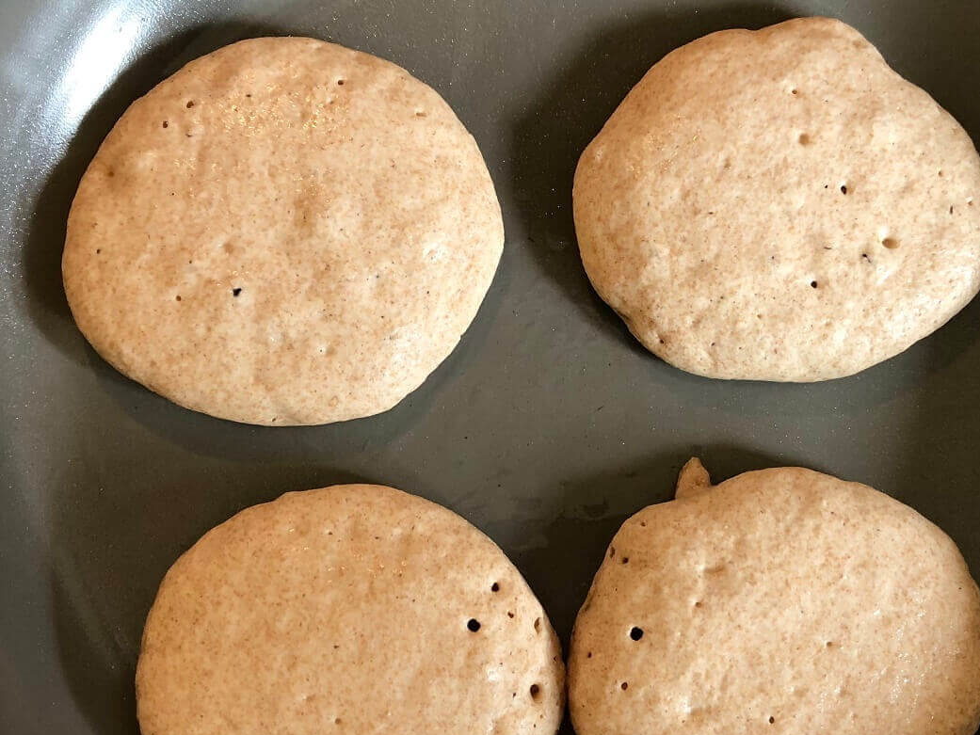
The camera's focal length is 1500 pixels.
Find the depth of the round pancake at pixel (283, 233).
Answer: Looking through the camera, the round pancake at pixel (283, 233) is about 34.2 centimetres away.
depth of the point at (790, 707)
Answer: From the lens, the point at (790, 707) is about 33.3 centimetres away.
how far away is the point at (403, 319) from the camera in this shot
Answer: From the viewpoint of this photo, the point at (403, 319) is 34.2 centimetres away.
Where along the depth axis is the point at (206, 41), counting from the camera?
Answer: From the viewpoint of this photo, the point at (206, 41) is 35.9 centimetres away.
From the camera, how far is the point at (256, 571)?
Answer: The camera depth at the point at (256, 571) is 33.6 centimetres.
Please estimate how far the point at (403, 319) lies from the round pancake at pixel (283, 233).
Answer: The Euclidean distance from the point at (403, 319) to the round pancake at pixel (283, 233) measures 3.3 centimetres.
